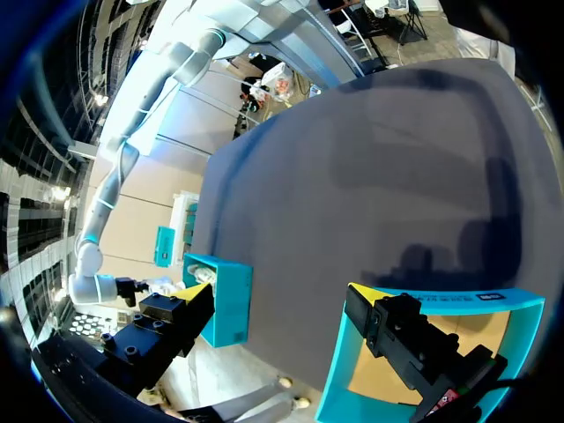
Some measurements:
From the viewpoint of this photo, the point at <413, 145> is 33 cm away.
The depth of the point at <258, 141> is 79 cm.
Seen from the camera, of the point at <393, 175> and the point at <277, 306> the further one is the point at <277, 306>.
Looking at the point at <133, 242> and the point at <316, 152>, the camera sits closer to the point at <316, 152>.
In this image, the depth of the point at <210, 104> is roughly 225 cm.
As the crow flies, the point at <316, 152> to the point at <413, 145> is 29 cm.
